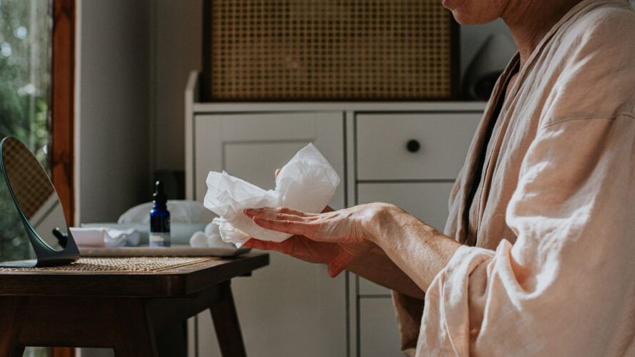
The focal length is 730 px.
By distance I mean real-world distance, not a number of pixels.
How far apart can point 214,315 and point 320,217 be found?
0.81 metres

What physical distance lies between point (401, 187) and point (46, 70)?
3.59ft

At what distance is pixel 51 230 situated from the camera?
1.27 meters

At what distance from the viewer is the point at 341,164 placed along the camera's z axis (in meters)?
2.27

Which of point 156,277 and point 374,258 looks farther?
point 374,258

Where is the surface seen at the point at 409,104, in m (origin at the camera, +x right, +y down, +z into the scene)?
(0.29, -0.23, 2.29)

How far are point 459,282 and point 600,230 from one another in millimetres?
150

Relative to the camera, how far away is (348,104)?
2.28 metres

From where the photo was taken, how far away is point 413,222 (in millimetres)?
929

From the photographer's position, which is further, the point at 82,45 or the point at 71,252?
the point at 82,45

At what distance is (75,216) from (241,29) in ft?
2.57

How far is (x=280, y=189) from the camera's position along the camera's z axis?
1.10 meters

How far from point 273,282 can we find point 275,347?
0.64ft

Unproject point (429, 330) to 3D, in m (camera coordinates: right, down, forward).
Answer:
(0.12, 0.16, 0.78)

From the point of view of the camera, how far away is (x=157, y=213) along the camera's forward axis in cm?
157

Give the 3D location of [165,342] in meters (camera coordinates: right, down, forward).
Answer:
(-0.51, 0.55, 2.44)

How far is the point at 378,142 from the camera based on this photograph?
228 cm

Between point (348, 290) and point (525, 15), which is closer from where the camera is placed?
point (525, 15)

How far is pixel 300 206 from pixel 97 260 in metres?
0.47

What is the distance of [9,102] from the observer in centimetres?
174

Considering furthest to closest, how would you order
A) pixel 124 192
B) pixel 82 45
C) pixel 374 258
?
pixel 124 192 → pixel 82 45 → pixel 374 258

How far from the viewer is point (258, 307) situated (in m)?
2.27

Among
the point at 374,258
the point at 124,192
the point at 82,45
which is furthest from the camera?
the point at 124,192
